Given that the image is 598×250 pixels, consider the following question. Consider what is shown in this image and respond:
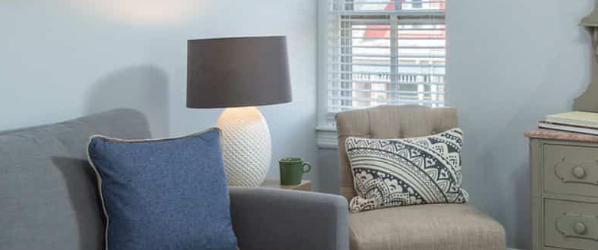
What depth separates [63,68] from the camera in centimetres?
305

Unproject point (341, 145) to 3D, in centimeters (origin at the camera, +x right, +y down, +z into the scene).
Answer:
(17, 8, 369)

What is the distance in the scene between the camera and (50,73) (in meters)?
3.00

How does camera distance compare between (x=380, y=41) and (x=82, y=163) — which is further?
(x=380, y=41)

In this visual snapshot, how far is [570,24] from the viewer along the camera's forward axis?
12.0 feet

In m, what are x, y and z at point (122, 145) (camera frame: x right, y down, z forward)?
(-0.48, 0.06, 2.55)

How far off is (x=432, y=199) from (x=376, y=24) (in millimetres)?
1143

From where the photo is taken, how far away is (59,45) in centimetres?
303

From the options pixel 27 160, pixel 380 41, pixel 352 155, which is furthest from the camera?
pixel 380 41

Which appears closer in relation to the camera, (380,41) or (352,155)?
(352,155)

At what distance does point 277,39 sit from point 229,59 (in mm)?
210

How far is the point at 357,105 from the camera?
447cm

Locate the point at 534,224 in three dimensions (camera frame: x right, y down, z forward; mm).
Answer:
(868, 367, 3289)

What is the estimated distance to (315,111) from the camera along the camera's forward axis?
178 inches

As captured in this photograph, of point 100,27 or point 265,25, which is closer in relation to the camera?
point 100,27

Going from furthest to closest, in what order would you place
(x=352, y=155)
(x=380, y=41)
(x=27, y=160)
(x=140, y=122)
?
(x=380, y=41), (x=352, y=155), (x=140, y=122), (x=27, y=160)

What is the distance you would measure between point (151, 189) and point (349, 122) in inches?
54.0

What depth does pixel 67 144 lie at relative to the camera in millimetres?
2625

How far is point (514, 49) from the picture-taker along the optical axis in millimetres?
3821

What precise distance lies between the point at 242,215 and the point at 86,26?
863 mm

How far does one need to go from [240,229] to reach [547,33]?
1.67 meters

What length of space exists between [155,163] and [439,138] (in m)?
1.44

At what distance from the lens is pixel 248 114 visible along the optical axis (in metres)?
3.40
